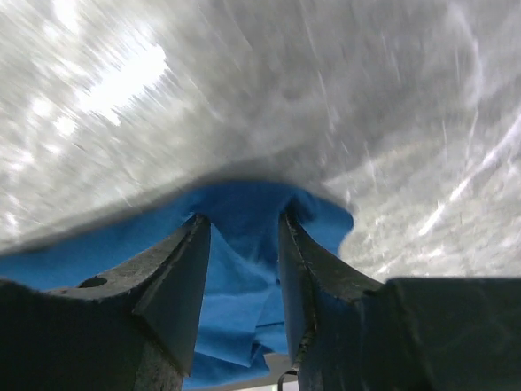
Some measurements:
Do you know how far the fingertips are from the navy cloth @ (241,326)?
0.131 m.
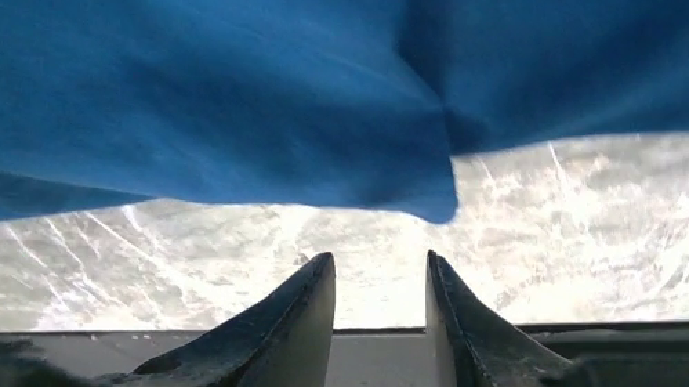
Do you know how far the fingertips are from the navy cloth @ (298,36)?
0.063 m.
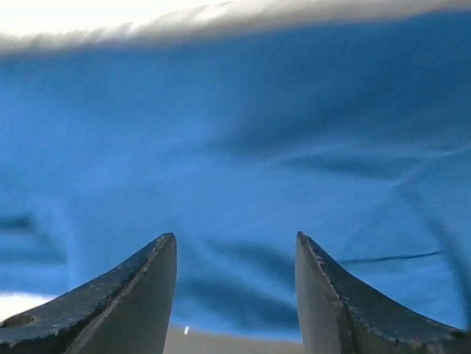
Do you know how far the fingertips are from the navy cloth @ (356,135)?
0.075 m.
